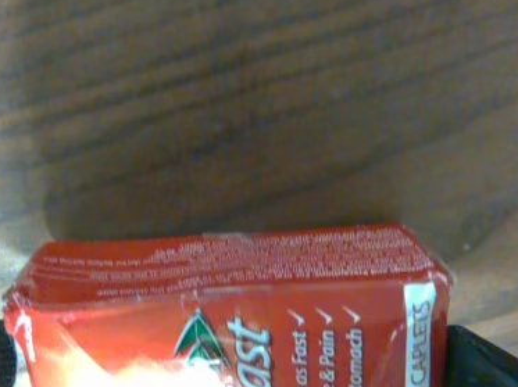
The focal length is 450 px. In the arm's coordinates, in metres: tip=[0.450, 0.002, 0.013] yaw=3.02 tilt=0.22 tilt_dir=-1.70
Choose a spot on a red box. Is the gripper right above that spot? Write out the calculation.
Red box: at (229, 307)
Going straight down, the gripper lands at: (224, 360)
Gap right in the picture ≈ 0.001 m
Gap up in the picture ≈ 0.017 m
Picture right, in the arm's axes = (cos(yaw), sin(yaw)) = (cos(3.02), sin(3.02)) = (-0.993, 0.121)
Picture up, in the arm's axes = (-sin(yaw), cos(yaw)) = (-0.121, -0.993)
Move = gap right · picture right + gap up · picture up = 0.001 · (-0.993, 0.121) + 0.017 · (-0.121, -0.993) = (-0.003, -0.017) m
Target = tip + move = (0.450, 0.002) + (-0.003, -0.017) = (0.447, -0.015) m
Distance to move = √((-0.003)² + (-0.017)²) = 0.017 m
Lined up (within 0.02 m)? 0.017 < 0.02, so yes
